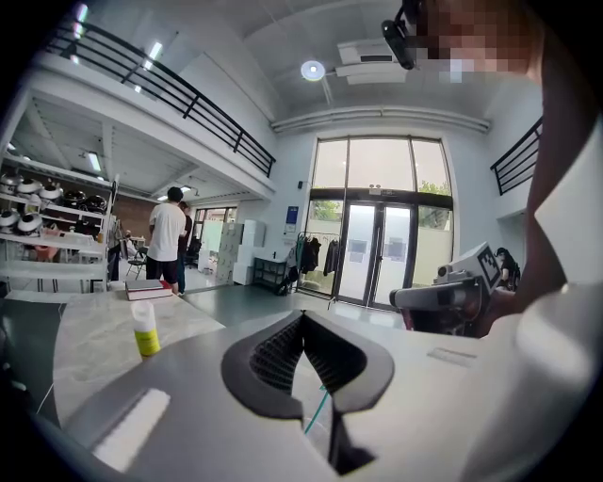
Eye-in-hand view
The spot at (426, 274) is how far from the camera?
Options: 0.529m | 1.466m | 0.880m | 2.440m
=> 2.440m
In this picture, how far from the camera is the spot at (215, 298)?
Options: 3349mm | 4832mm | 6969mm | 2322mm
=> 2322mm
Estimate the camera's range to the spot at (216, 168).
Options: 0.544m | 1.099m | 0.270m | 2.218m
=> 2.218m
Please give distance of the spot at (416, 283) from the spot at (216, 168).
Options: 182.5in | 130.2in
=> 182.5in
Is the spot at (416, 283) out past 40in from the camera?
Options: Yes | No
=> Yes
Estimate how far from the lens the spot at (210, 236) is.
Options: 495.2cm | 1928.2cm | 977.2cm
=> 495.2cm
